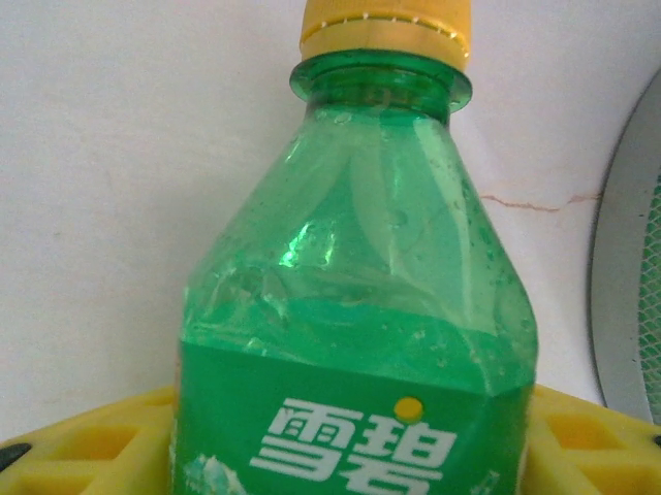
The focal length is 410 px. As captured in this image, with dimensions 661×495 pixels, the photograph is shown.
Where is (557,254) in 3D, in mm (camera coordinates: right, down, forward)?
(73, 2, 130)

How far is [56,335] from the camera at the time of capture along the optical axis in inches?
3.75

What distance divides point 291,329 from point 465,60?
59 mm

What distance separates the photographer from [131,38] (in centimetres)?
9.5

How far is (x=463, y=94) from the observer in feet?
0.264

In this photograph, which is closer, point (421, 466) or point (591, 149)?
point (421, 466)

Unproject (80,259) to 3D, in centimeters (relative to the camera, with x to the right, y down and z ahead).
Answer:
(-5.9, 0.3, 9.5)

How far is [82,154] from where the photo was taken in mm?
94

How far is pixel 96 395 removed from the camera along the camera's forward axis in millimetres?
98

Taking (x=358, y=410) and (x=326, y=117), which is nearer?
(x=358, y=410)

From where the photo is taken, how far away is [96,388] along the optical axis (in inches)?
3.87

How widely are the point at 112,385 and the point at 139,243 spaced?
1.40 inches

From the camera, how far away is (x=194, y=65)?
0.325 ft

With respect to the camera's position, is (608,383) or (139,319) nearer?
(139,319)

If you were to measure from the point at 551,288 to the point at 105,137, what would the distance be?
135 millimetres

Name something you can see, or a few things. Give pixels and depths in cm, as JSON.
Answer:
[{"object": "green bottle", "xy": [355, 309], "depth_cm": 5.5}]

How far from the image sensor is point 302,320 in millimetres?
55

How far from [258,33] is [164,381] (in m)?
0.091
